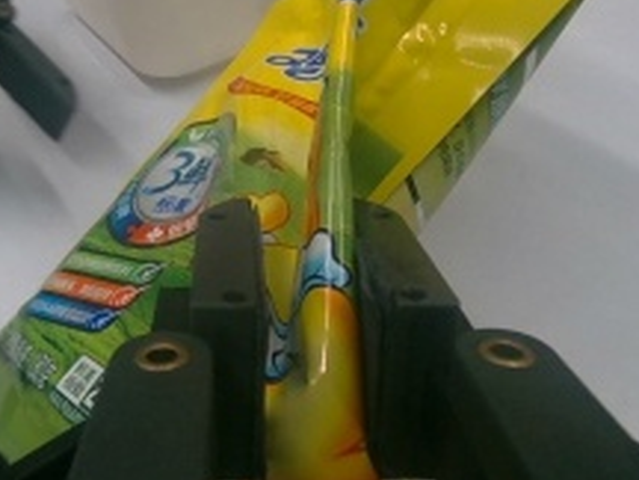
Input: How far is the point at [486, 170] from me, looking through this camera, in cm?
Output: 24.5 cm
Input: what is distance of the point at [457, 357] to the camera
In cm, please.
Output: 7.0 cm
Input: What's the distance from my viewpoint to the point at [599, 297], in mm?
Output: 204 mm
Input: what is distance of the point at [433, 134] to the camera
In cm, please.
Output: 11.8 cm
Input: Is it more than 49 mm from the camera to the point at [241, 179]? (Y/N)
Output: Y
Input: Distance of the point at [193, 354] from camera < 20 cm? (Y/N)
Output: Y
